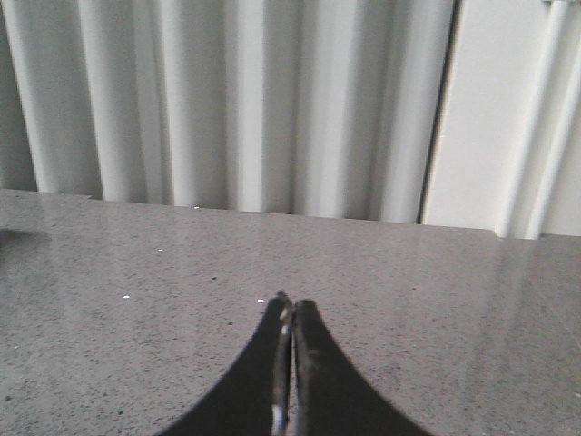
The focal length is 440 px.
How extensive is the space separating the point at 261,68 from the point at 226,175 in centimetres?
19.5

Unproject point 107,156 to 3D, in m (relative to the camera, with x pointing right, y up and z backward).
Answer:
(-0.306, 0.085, -0.735)

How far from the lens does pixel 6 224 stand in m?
0.66

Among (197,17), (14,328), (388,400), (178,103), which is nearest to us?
(388,400)

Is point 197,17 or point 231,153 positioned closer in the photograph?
point 197,17

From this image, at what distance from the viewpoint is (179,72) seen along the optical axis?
671 millimetres

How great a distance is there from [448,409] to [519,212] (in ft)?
1.37

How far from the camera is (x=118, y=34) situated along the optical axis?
0.66 m

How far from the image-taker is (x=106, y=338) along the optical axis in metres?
0.45

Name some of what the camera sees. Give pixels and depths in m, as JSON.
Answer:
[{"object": "pleated pale curtain", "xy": [255, 100], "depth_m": 0.680}]

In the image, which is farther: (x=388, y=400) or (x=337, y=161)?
(x=337, y=161)

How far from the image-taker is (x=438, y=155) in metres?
0.69

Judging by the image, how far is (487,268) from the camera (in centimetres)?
61.2

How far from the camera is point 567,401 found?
40.4cm

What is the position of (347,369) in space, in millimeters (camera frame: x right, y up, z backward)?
(10, -29, -81)

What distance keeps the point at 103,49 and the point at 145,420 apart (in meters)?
0.53

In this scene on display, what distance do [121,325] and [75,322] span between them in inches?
1.85

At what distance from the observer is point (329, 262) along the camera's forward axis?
0.60m
